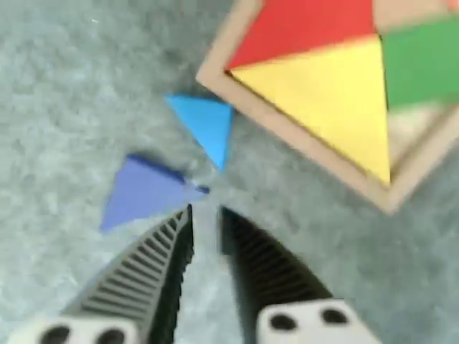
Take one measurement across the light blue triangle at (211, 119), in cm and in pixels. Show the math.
True size ≈ 2.3 cm
Endpoints: (192, 134), (230, 105)
Size in pixels = √((230 − 192)² + (134 − 105)²) = 48 px
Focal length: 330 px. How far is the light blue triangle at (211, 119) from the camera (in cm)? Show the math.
Depth = focal length × true size / size in pixels = 330 × 2.3 / 48 = 15.8 cm
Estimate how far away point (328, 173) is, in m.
0.172
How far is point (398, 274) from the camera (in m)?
0.195
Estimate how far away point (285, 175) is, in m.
0.173
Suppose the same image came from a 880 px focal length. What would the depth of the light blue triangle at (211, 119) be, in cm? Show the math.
Depth = focal length × true size / size in pixels = 880 × 2.3 / 48 = 42.2 cm
